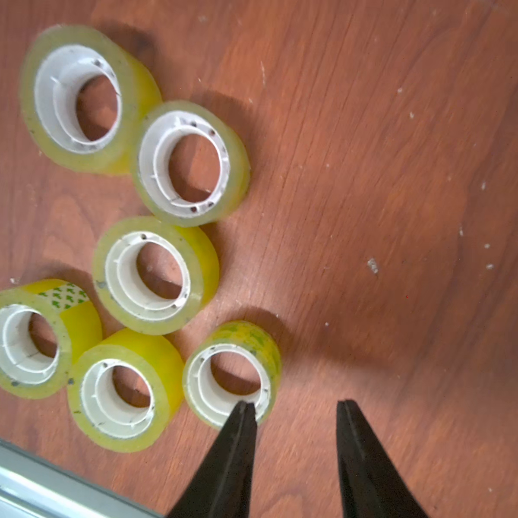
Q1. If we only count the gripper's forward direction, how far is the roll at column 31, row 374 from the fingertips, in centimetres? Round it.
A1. The roll at column 31, row 374 is 3 centimetres ahead.

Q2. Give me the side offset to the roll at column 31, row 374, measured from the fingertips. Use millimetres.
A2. My estimate is 125 millimetres left.

